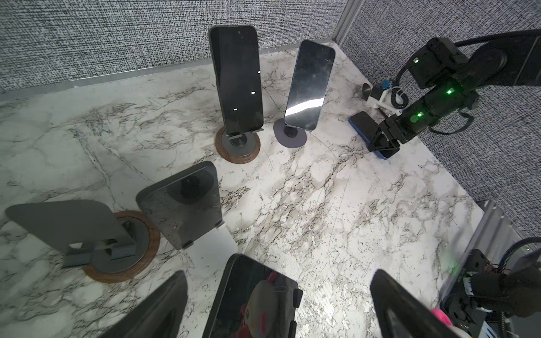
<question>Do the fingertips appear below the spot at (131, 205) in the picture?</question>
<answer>Yes.</answer>
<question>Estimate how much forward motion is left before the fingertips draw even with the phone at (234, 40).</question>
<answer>25.6 cm.</answer>
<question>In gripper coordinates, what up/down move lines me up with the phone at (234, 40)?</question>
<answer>Up 12.5 cm.</answer>
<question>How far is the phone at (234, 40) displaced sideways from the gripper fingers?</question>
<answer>Left 5.9 cm.</answer>
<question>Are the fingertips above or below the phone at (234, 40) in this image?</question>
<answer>Below.</answer>
